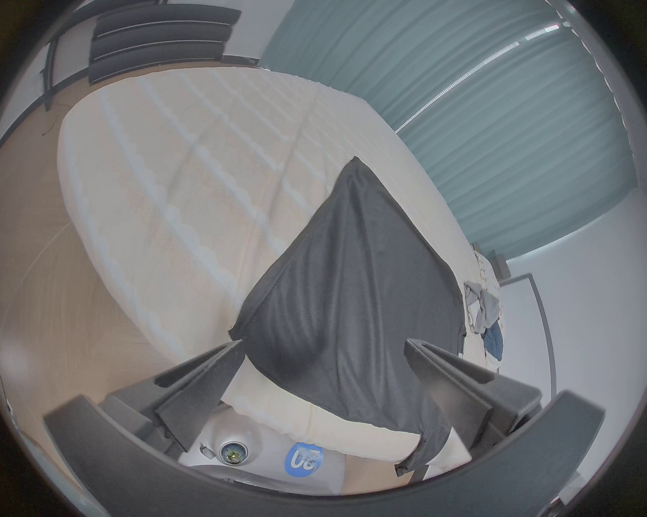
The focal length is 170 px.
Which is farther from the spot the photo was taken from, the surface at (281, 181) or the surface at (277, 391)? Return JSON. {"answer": "surface at (281, 181)"}
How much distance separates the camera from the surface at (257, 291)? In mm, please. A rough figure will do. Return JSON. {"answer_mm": 158}
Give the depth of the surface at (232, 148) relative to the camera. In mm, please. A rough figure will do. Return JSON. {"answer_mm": 199}
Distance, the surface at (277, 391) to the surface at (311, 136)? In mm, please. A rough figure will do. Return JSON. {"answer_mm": 423}
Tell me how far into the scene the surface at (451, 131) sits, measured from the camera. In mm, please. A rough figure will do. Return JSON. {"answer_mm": 943}
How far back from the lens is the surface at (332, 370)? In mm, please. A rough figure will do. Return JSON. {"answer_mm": 171}
